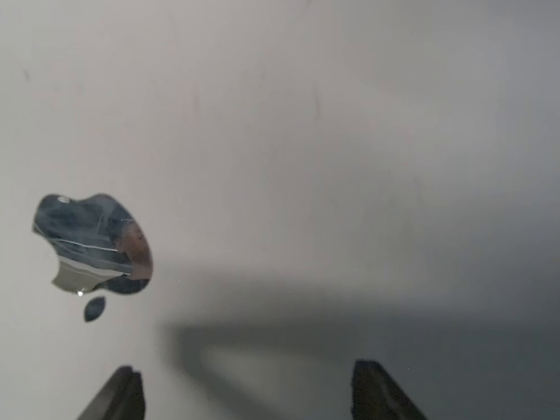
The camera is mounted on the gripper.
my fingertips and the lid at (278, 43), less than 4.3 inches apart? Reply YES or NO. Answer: YES
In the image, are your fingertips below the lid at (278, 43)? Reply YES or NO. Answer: YES
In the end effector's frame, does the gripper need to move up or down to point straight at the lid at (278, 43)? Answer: up
